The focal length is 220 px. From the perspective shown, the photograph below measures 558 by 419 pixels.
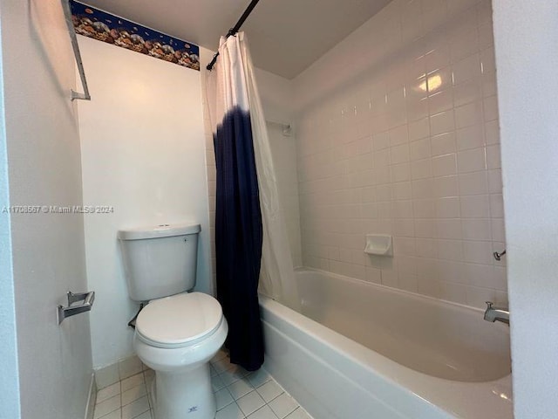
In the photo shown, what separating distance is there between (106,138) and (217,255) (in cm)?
90

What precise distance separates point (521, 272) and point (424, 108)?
114cm

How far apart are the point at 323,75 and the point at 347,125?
485 mm

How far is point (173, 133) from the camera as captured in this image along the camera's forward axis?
1.42 meters

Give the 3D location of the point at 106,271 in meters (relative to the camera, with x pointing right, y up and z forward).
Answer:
(-0.94, -0.34, 1.21)

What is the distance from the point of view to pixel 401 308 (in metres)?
1.29

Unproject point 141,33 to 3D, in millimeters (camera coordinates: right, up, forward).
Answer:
(-826, 1056, 1332)

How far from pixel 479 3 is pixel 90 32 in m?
1.92

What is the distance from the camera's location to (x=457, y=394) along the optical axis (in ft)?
1.89

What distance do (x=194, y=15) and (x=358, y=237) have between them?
5.54ft

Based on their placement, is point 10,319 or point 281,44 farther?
point 281,44

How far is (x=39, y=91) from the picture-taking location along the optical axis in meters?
0.59

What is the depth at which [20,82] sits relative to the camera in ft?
1.53

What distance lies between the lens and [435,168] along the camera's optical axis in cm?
116

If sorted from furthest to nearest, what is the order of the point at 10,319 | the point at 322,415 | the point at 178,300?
the point at 178,300
the point at 322,415
the point at 10,319

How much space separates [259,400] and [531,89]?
53.7 inches

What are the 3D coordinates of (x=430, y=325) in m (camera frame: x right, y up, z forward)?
(0.79, -0.60, 1.16)

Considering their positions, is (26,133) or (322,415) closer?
(26,133)

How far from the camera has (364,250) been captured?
150 centimetres

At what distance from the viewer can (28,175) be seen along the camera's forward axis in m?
0.48

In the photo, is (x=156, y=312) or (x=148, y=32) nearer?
(x=156, y=312)

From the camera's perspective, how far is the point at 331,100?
1656 mm

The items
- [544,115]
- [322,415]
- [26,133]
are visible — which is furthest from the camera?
[322,415]
